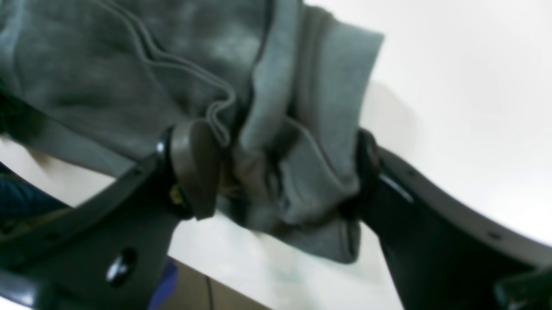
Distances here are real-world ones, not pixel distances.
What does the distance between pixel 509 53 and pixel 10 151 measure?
356 millimetres

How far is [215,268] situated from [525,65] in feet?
0.658

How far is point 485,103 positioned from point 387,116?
0.134 feet

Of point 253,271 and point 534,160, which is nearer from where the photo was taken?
point 534,160

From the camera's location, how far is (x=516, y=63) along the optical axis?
100 mm

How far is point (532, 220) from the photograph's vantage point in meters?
0.108

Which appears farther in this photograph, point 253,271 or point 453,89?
point 253,271

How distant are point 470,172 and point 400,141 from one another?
0.034 metres

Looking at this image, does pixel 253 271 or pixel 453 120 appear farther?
pixel 253 271

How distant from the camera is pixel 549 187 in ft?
0.341

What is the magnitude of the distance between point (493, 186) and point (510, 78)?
0.161ft

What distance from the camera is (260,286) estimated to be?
155 millimetres

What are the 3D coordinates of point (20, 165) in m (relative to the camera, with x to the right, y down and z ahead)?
(-0.228, 0.009, 0.206)

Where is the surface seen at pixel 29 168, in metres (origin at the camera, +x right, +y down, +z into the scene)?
(-0.215, 0.011, 0.203)

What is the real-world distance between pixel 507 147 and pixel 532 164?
0.013m

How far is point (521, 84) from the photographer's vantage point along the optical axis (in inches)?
3.96

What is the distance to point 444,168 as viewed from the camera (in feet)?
0.376

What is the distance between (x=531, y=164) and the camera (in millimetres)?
104

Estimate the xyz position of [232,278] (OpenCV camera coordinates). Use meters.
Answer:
(-0.030, 0.085, 0.161)

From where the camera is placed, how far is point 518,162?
106 mm

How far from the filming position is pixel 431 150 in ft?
0.377
